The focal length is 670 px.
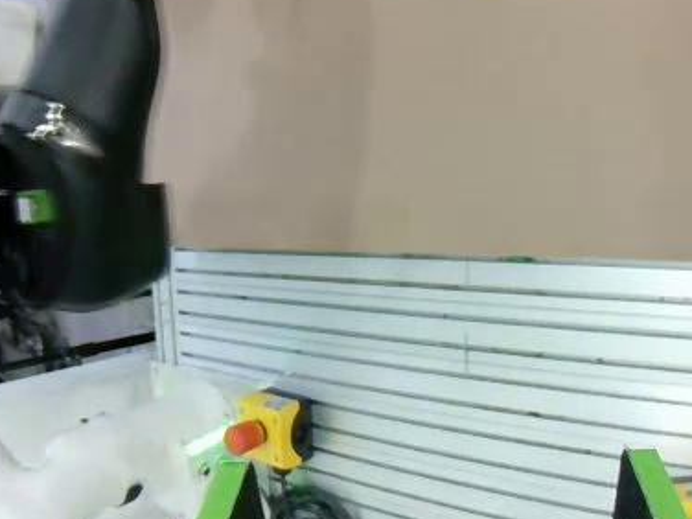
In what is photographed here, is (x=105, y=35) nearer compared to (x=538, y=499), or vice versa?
(x=105, y=35)

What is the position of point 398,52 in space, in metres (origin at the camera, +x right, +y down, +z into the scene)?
(0.039, -0.163, 0.508)

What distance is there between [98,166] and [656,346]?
46.3 centimetres

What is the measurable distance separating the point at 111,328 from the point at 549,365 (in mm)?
2313

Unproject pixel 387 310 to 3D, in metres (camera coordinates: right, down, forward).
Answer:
(0.044, 0.054, 0.713)

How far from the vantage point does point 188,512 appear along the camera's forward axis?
870 mm

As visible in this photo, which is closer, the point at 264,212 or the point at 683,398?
the point at 683,398

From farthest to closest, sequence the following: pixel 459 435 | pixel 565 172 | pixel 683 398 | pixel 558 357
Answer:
pixel 459 435 → pixel 558 357 → pixel 683 398 → pixel 565 172

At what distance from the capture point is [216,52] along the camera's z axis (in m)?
0.639

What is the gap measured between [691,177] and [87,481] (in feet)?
2.239

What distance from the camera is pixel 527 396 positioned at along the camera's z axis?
618 mm

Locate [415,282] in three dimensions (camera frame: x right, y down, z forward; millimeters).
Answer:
(71, 24, 687)

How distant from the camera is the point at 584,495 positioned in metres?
0.587

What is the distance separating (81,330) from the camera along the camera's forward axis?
2763mm

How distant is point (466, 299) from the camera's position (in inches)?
25.61

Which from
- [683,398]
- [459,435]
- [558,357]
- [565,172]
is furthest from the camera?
[459,435]

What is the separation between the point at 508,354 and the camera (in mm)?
627

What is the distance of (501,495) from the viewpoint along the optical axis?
25.43 inches

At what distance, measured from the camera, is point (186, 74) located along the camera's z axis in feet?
2.204

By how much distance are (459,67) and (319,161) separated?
0.152 m

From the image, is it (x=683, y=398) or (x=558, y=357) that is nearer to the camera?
(x=683, y=398)

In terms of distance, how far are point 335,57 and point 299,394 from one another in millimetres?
429

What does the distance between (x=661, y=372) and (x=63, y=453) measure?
63.9 centimetres
